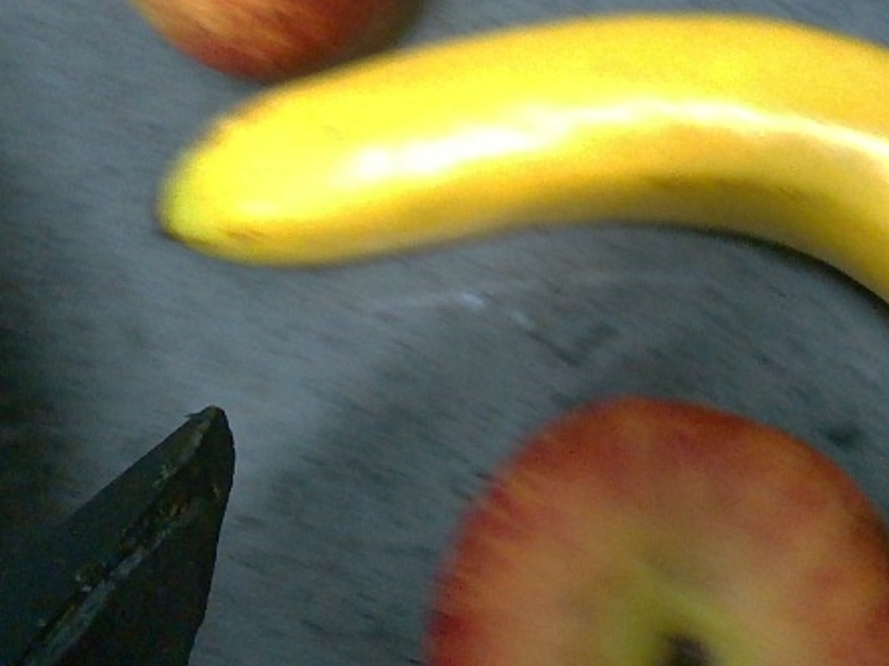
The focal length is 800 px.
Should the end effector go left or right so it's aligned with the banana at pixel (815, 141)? Right.
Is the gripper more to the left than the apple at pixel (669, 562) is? yes
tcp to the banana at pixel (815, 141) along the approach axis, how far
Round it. 2 in or so.
